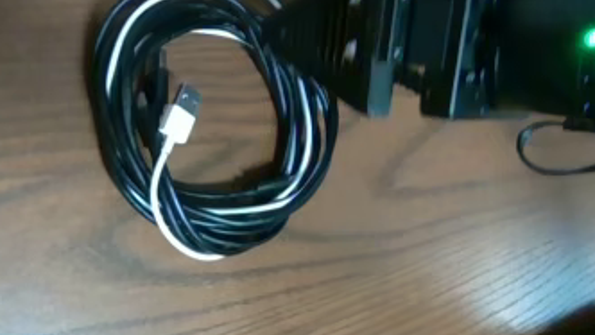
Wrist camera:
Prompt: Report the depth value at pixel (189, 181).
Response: Looking through the camera, pixel (189, 181) is about 0.30 m away.

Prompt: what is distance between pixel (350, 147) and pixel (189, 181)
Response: The distance of pixel (350, 147) from pixel (189, 181) is about 0.11 m.

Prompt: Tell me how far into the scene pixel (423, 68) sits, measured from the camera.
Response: Relative to the camera, pixel (423, 68) sits at a depth of 0.24 m.

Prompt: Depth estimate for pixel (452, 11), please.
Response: From the look of it, pixel (452, 11) is 0.23 m from the camera.

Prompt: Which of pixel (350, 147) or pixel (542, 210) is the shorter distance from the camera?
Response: Of the two, pixel (350, 147) and pixel (542, 210), the one nearest the camera is pixel (350, 147).

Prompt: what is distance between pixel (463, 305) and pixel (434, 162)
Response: In the real scene, pixel (463, 305) and pixel (434, 162) are separated by 0.10 m, point to point.

